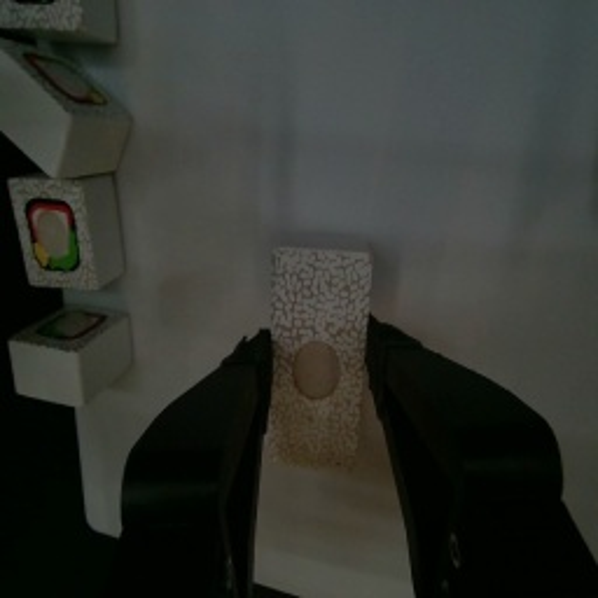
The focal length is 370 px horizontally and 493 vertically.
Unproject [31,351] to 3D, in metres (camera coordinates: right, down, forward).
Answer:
(-0.122, 0.019, 0.165)

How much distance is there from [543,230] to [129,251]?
19.5 centimetres

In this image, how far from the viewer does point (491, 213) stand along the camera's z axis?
0.510ft

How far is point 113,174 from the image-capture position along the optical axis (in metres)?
0.180

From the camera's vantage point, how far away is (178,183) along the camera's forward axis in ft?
0.584

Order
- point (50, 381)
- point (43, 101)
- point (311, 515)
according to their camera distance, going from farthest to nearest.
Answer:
point (311, 515) > point (50, 381) > point (43, 101)

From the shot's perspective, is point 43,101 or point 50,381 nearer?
point 43,101

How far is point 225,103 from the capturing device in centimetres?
16.5

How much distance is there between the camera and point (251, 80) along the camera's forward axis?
160 mm

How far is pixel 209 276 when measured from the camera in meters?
0.186

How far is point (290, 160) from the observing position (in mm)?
165

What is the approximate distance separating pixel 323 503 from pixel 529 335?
0.128 metres

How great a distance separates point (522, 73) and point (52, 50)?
204 mm

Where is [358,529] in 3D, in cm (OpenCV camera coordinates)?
(3.3, 10.1, 21.2)

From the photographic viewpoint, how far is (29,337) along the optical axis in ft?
0.550

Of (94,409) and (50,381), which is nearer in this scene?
(50,381)

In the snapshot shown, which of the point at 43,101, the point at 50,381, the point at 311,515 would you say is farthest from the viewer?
the point at 311,515

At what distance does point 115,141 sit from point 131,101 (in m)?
0.018

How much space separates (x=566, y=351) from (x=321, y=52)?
14.5cm

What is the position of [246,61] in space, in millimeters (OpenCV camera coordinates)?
(-24, -77, 159)

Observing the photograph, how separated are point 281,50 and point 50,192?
0.365ft

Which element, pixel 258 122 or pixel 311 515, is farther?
pixel 311 515

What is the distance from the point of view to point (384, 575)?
214mm
